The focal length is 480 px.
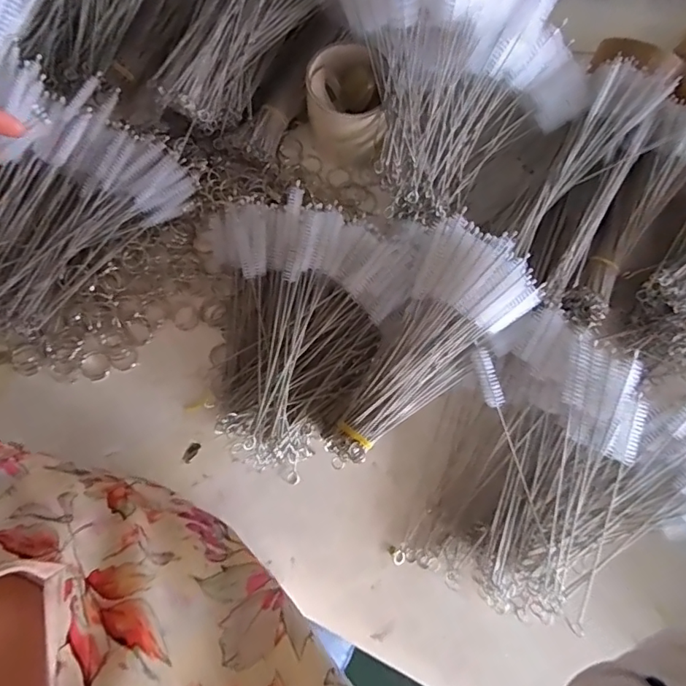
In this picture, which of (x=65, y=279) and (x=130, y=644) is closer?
(x=130, y=644)

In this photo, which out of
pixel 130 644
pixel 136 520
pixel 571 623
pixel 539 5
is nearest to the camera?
pixel 130 644

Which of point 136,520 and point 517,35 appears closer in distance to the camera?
point 136,520

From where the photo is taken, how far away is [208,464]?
43.0 centimetres

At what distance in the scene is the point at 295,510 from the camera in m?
0.429

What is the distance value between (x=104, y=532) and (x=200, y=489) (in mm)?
152

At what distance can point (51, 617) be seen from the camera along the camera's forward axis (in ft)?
0.660

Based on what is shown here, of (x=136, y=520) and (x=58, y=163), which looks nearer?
(x=136, y=520)

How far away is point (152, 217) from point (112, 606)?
328mm

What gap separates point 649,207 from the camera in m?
0.420

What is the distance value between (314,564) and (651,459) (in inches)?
11.26

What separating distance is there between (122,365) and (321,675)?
31.5 cm

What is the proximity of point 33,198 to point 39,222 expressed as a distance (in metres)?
0.025

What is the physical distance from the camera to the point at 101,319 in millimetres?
439

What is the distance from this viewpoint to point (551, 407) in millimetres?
404

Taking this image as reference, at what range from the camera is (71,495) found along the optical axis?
0.928ft

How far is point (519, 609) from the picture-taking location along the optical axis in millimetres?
418

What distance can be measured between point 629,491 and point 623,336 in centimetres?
13.9

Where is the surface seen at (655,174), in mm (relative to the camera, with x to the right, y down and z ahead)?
(274, -149, 410)

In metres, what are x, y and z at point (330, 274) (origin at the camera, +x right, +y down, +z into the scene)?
(-0.010, -0.059, 0.399)

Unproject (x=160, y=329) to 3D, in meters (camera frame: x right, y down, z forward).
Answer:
(-0.169, -0.015, 0.448)

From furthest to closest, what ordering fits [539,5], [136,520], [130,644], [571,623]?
[571,623]
[539,5]
[136,520]
[130,644]

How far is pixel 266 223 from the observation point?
42.1 centimetres
